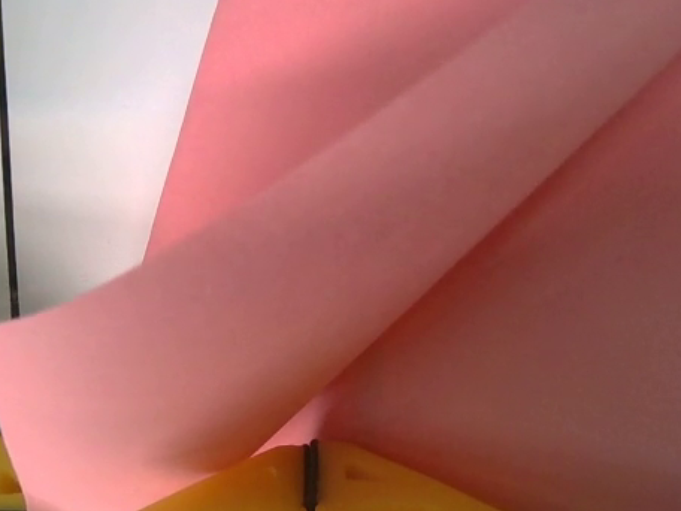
When you look at this picture and think about how far things are from the camera, which would you say is nearer, the spot at (524, 44) or the spot at (112, 256)? The spot at (524, 44) sits closer.
When you look at this picture and think about how far things are from the camera, which would you say is nearer, the spot at (614, 326) or the spot at (96, 62)? The spot at (614, 326) sits closer.
When you look at this picture and think about how far things are from the camera, which would you say is nearer, the spot at (481, 111) or the spot at (293, 42)? The spot at (481, 111) sits closer.
Quick one: depth of the paper located at (495, 193), in cm? The camera is 7.1 cm from the paper located at (495, 193).
Camera-to-spot at (535, 495) range, in cm? About 7.7 cm.
How long would a straight line from the paper located at (495, 193) to the spot at (293, 42) be, in cm? Just about 3.9 cm.
